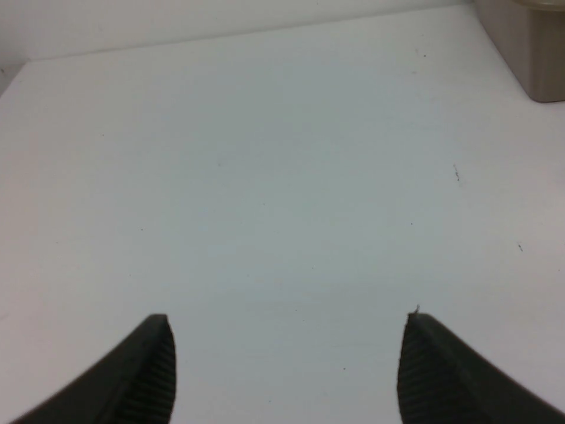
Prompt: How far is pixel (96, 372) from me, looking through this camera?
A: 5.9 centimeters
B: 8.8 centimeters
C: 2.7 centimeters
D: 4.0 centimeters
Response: B

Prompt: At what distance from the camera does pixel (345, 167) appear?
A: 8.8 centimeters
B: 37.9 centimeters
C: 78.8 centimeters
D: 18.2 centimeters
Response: B

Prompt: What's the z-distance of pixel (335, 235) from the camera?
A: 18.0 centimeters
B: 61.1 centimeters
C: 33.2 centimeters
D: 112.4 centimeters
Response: C

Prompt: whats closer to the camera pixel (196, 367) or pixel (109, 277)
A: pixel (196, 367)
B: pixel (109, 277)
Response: A

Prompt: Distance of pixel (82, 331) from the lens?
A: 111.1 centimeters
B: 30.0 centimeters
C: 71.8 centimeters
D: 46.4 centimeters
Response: B

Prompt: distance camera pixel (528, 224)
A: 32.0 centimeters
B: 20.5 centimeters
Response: A

